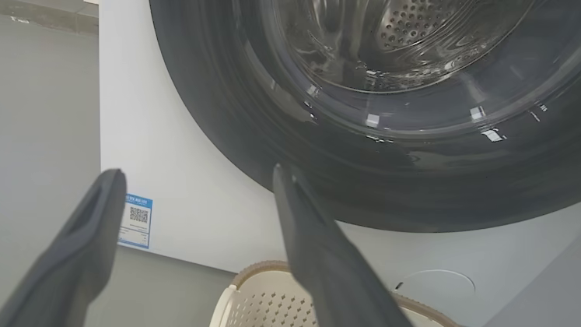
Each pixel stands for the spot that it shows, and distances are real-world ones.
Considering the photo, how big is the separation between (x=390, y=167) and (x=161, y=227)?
12.19 inches

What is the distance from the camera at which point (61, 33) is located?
1.006 meters

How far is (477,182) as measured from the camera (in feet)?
1.398

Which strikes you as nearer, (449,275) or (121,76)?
(121,76)

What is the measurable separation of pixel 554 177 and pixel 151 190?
1.399ft

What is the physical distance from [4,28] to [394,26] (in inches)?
44.32

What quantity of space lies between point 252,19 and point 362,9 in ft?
0.367

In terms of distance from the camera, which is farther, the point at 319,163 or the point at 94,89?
the point at 94,89

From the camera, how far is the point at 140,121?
415 millimetres

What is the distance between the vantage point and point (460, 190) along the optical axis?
0.429 m

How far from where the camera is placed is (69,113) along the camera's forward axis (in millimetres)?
765

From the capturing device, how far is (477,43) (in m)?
0.405

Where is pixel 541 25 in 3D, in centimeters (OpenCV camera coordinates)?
(22.5, -12.6, 38.0)

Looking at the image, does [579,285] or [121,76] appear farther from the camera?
[579,285]

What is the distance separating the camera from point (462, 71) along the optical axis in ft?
1.379

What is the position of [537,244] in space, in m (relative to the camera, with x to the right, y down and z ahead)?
(0.284, 0.092, 0.530)

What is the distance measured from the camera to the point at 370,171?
1.370 feet
